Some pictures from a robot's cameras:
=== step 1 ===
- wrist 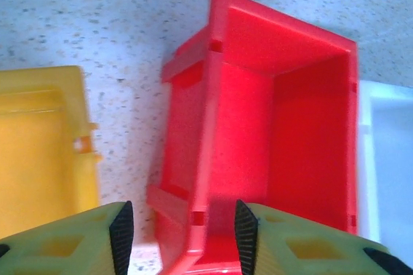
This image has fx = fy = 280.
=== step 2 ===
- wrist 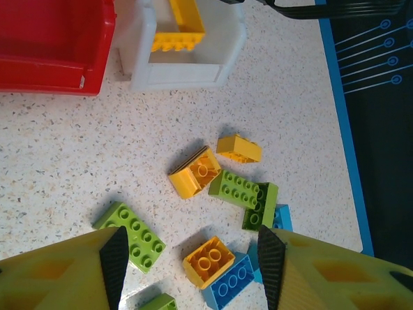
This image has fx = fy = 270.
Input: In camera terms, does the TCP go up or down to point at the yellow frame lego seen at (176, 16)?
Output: Up
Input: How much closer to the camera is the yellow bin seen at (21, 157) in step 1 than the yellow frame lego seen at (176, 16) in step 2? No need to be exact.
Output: 14 centimetres
